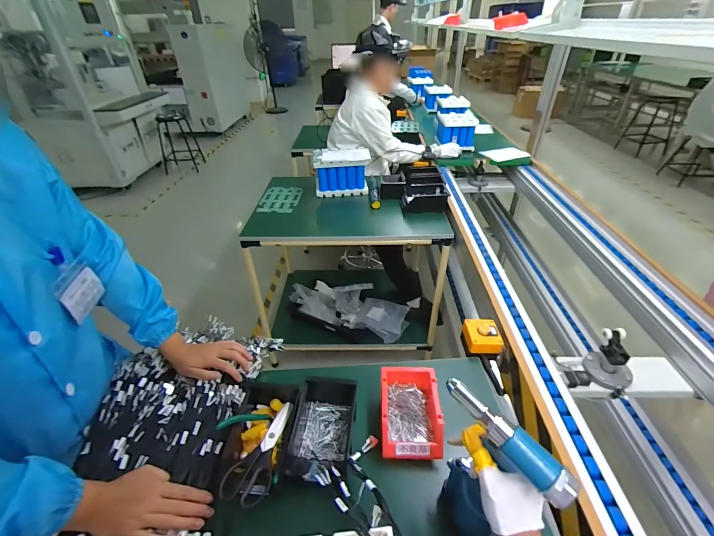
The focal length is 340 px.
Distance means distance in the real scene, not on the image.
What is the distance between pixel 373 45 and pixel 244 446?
1.845 m

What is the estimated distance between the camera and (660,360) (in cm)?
93.8

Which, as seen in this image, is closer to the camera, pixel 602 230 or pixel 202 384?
pixel 202 384

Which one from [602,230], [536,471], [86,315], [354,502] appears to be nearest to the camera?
[536,471]

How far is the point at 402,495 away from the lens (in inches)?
23.15

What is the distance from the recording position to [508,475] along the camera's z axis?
399 mm

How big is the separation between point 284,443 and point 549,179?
1.696 metres

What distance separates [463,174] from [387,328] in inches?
42.12

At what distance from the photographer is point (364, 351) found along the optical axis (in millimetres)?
1811

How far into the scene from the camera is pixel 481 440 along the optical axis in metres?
0.427

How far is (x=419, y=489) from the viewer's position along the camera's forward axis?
59.6 centimetres

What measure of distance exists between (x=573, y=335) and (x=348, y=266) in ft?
4.689

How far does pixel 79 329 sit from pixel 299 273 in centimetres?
161.1

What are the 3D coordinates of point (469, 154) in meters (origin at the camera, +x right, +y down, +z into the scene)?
(0.663, -0.671, 1.976)

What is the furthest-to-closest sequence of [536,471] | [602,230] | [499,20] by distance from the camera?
[499,20] → [602,230] → [536,471]

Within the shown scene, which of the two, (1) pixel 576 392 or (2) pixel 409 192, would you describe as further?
(2) pixel 409 192

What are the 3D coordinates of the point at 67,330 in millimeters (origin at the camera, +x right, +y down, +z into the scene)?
(-491, 107, 569)

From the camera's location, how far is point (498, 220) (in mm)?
2177

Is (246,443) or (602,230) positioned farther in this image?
(602,230)

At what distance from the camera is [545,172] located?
174.0 centimetres

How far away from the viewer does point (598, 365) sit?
0.875m

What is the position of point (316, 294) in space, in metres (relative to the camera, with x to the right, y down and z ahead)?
(-0.224, 0.147, 1.840)

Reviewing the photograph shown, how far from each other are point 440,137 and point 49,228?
1.926 m
